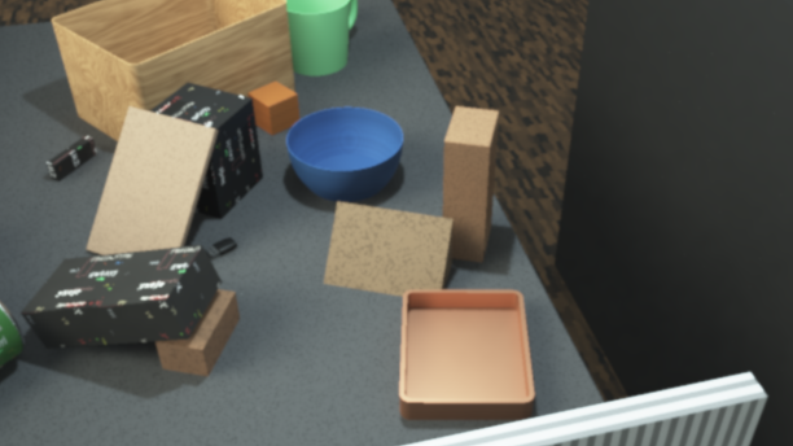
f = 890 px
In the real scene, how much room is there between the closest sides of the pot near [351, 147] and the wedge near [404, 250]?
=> 59 millimeters.
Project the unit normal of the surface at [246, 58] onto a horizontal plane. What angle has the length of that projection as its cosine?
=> 0°.
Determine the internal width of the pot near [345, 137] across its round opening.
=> 125 millimeters.
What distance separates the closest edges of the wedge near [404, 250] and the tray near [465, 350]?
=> 6 millimeters.
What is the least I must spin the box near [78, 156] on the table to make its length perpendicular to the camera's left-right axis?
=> 28°.
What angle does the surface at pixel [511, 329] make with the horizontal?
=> 1°.
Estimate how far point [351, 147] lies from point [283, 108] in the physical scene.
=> 100 millimeters.
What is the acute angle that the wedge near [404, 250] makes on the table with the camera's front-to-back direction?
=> 75°.
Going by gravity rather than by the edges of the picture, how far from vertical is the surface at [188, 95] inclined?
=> 90°.
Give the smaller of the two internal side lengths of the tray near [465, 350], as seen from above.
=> 104 millimeters.
